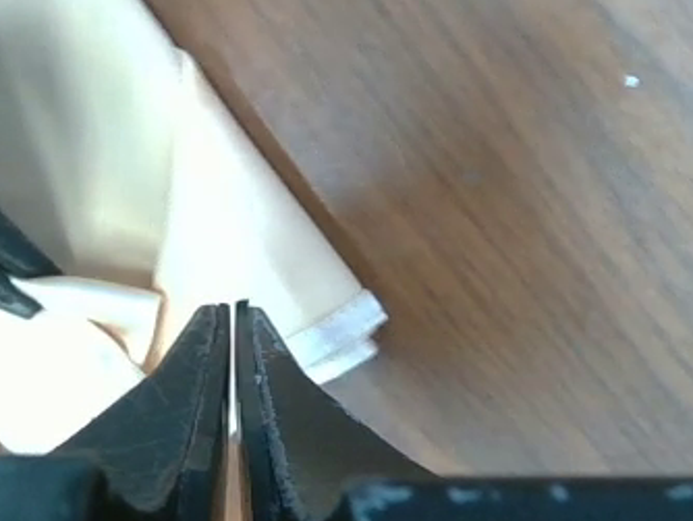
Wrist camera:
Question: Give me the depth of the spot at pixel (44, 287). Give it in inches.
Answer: Roughly 7.4 inches from the viewpoint.

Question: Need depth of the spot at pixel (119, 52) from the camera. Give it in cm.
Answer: Estimated at 19.1 centimeters.

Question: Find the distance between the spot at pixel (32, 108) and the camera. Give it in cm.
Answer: Depth: 20.1 centimeters.

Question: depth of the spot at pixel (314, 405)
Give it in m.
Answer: About 0.097 meters from the camera.

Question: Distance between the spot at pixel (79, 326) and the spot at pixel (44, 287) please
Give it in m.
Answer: Straight line: 0.019 meters.

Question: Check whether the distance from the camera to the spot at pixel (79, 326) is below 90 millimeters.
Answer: No.

